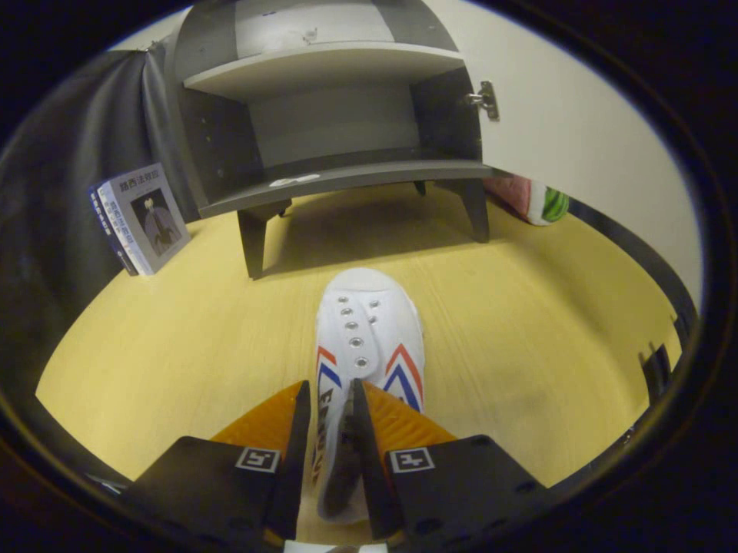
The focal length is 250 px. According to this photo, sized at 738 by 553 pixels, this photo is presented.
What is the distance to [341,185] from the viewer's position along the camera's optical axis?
0.236 m

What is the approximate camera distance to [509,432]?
12.2 cm

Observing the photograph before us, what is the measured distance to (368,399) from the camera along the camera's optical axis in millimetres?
116

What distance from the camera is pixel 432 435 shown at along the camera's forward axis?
0.082 metres

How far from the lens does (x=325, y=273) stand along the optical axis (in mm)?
307

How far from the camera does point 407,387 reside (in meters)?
0.141

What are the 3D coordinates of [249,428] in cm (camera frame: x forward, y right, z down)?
(8.0, -4.9, 7.5)

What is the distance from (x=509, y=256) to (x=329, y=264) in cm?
24.0

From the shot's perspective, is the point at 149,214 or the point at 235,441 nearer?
the point at 235,441

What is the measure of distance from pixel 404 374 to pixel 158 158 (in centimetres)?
93.8

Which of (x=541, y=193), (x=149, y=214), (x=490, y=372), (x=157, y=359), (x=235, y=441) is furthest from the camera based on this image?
(x=149, y=214)

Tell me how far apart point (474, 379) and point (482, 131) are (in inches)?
11.69

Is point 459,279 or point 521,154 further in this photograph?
point 459,279

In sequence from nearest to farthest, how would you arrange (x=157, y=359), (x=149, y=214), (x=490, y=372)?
(x=490, y=372)
(x=157, y=359)
(x=149, y=214)

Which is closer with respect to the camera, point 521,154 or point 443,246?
point 521,154

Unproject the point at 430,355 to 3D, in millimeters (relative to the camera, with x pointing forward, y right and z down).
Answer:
(191, 51, 72)

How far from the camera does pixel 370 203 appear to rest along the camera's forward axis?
0.491 meters

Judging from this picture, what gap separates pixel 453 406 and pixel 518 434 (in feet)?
0.198

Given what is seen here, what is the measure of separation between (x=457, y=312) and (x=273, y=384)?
18.3 centimetres

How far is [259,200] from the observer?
0.229 m

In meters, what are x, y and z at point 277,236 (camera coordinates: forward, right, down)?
(0.406, -0.155, -0.081)

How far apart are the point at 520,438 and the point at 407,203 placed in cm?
46.5

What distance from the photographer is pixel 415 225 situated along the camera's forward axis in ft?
1.291
